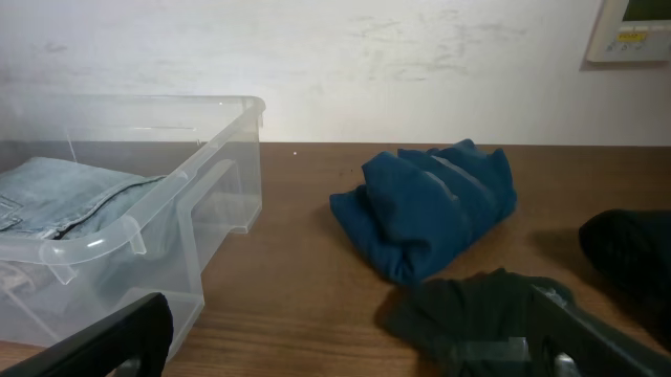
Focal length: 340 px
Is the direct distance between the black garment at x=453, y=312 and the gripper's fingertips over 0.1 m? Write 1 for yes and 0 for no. 1
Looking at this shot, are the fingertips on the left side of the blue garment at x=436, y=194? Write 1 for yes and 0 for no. 1
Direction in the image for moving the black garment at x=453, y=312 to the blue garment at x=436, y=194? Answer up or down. Up
